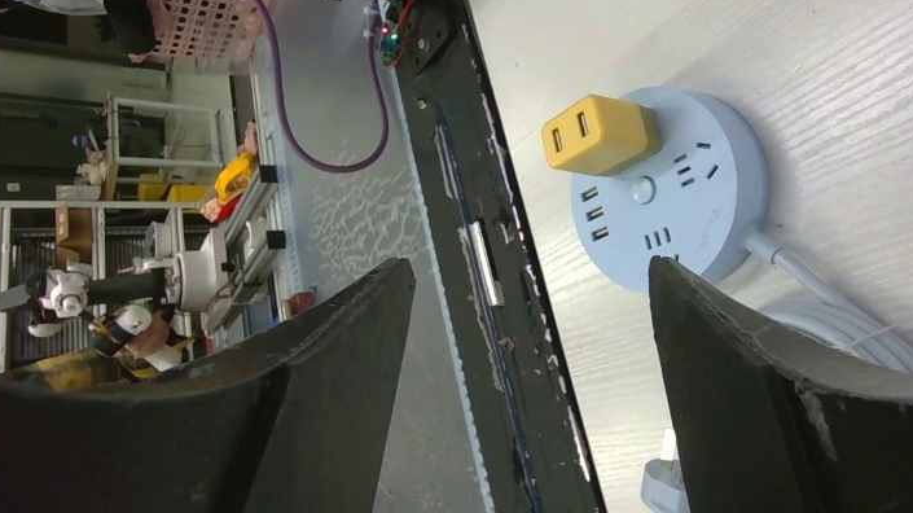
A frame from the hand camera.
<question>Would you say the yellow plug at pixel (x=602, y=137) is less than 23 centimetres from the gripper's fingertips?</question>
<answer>yes</answer>
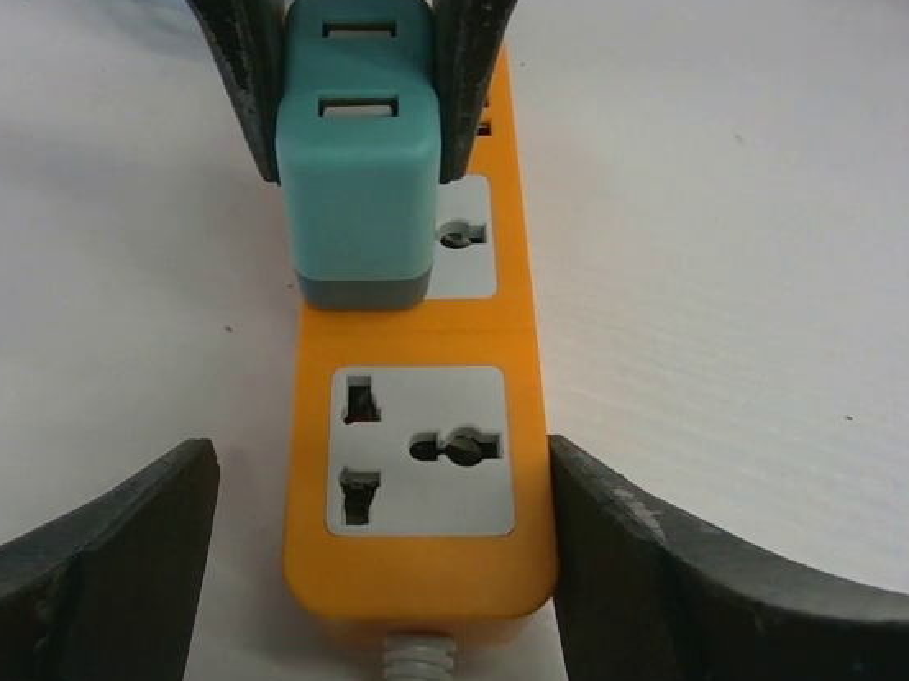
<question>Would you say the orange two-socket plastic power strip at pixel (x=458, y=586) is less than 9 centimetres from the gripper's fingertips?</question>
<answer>yes</answer>
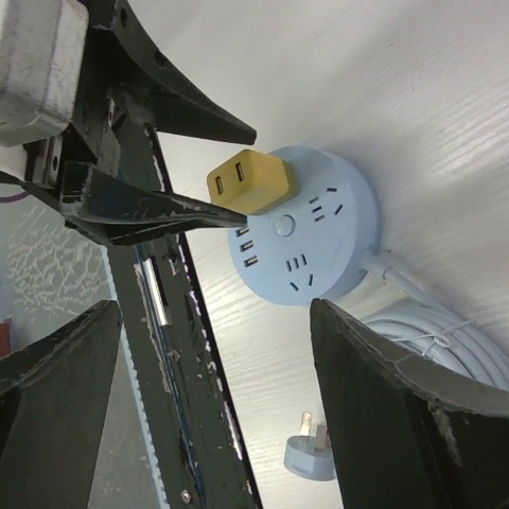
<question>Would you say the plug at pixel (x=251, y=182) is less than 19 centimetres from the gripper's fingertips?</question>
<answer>yes</answer>
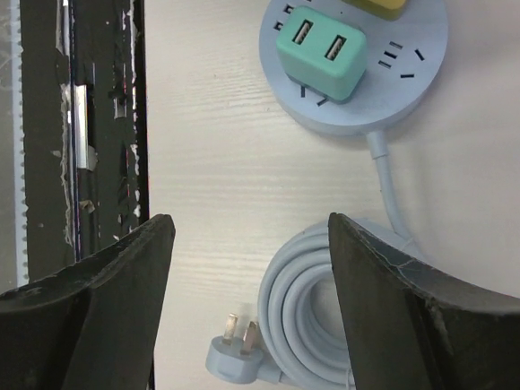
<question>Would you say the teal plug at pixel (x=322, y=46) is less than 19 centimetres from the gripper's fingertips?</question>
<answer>yes</answer>
